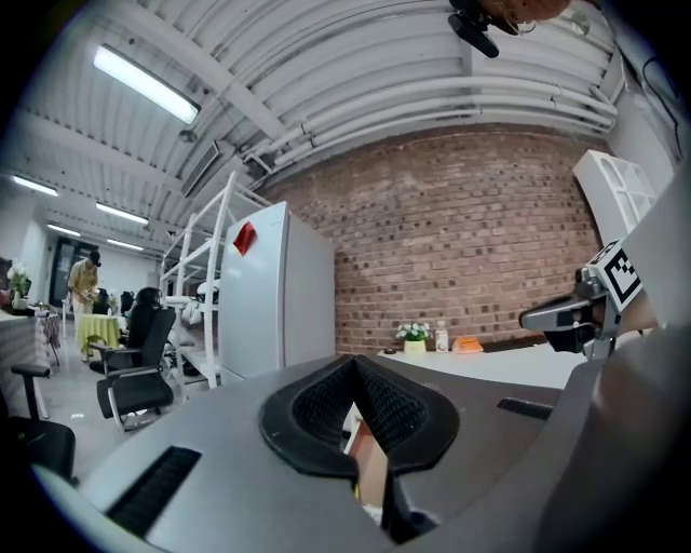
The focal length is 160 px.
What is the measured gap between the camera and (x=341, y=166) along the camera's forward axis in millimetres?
1408

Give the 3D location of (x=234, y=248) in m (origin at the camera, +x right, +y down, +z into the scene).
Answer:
(-0.647, -0.143, 0.809)

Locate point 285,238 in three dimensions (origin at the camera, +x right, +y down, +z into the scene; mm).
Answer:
(-291, -164, 708)

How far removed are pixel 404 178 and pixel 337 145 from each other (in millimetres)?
828

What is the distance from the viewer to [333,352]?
1031mm

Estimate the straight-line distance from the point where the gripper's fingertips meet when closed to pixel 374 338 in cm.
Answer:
102.1

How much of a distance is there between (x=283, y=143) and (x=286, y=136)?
0.243ft

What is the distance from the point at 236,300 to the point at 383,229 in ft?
3.355

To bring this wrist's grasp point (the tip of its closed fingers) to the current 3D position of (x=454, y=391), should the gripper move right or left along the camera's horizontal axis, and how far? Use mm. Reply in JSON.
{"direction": "right", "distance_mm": 37}

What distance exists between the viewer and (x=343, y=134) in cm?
120.2

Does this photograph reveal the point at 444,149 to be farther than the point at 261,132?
No

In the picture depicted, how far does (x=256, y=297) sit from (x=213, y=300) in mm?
581

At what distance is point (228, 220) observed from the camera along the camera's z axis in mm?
1026

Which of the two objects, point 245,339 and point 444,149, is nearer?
point 245,339

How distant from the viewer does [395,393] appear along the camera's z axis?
6.7 cm

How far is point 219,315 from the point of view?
788 mm

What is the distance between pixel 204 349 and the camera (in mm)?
1092

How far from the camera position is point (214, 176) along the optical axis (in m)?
1.525

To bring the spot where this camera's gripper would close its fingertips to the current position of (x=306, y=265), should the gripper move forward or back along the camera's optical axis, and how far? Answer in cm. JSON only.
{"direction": "forward", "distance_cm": 74.2}

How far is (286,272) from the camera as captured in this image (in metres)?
0.704

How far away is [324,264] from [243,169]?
1.657 metres

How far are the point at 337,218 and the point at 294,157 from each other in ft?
2.814

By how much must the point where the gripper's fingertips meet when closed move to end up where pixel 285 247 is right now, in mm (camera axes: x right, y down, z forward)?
(-295, -172, 592)

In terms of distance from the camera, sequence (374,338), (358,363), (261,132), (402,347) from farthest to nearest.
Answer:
(261,132) → (374,338) → (402,347) → (358,363)

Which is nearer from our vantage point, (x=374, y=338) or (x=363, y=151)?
(x=374, y=338)

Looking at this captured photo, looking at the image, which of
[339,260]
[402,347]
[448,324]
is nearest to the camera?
[448,324]

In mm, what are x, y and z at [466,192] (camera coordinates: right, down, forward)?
(819, -570, 931)
